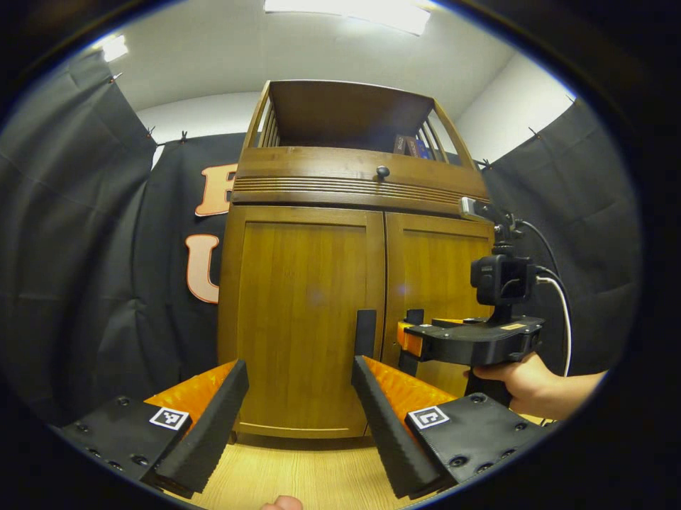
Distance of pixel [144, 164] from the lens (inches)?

29.9in

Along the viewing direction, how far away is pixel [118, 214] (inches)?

23.5in

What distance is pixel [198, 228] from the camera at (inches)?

32.9in

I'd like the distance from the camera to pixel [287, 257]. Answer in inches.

14.6in

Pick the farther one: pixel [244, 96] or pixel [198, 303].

Pixel [244, 96]

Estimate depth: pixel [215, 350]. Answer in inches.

31.8in

